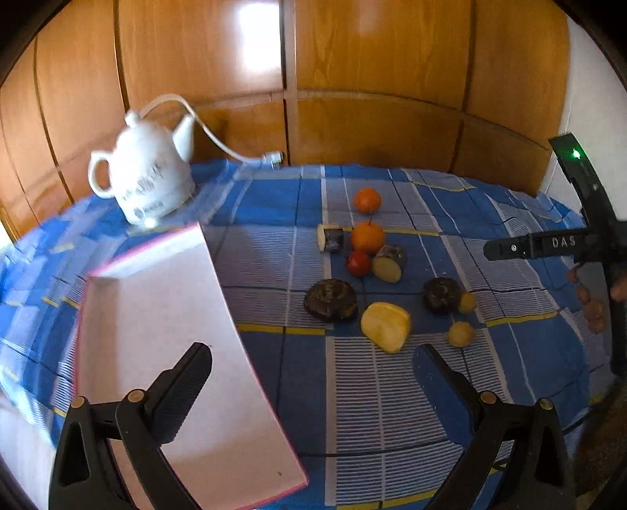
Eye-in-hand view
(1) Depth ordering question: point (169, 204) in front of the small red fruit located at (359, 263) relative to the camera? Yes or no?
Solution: No
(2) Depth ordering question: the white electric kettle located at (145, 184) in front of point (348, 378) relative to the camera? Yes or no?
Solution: No
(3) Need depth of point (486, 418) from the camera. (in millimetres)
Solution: 50mm
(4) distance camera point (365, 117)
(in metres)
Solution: 0.400m
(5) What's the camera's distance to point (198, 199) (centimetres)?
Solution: 37.7cm
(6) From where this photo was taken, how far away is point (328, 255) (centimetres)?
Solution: 28.1cm
